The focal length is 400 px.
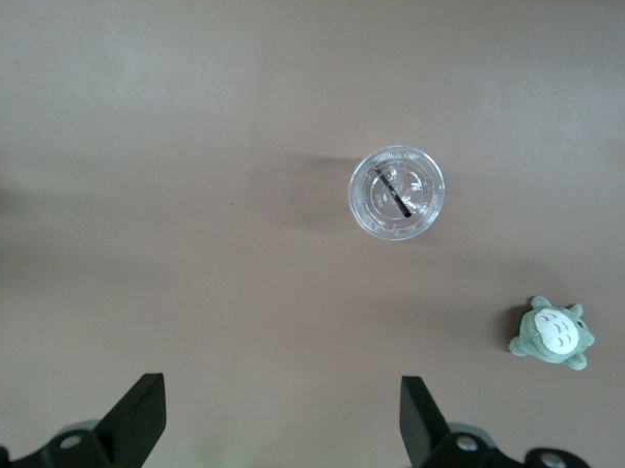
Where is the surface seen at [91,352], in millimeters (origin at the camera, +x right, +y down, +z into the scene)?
(-342, 184, 615)

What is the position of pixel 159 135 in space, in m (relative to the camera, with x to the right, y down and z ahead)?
(-0.207, -0.133, 0.540)

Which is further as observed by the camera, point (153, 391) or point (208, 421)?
point (208, 421)

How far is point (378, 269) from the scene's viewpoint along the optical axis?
0.580 metres

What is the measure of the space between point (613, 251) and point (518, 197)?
0.541 feet

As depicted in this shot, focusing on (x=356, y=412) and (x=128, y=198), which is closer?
(x=128, y=198)

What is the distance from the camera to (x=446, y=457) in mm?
99

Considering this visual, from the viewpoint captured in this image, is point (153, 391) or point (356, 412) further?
point (356, 412)

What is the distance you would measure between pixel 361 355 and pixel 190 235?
31.2cm

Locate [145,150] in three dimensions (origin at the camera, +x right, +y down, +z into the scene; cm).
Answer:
(-22.7, -11.3, 54.5)

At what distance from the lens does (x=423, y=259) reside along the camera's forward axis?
0.576 meters

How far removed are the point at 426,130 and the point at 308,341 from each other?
0.347 meters

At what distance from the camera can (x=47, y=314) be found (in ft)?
1.973

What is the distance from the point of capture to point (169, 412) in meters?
0.638

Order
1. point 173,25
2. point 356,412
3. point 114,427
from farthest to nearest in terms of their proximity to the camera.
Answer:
point 356,412, point 173,25, point 114,427

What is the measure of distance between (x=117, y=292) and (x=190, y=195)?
188 millimetres

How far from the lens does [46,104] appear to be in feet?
1.747

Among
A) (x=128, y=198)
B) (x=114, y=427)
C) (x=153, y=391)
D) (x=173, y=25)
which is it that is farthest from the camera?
(x=128, y=198)

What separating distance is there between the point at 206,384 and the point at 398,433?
318mm

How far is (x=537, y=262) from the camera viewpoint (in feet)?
1.886

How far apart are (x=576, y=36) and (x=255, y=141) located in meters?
0.433

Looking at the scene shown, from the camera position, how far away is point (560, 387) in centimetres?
62.0

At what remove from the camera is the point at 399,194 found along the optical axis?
41.6 cm
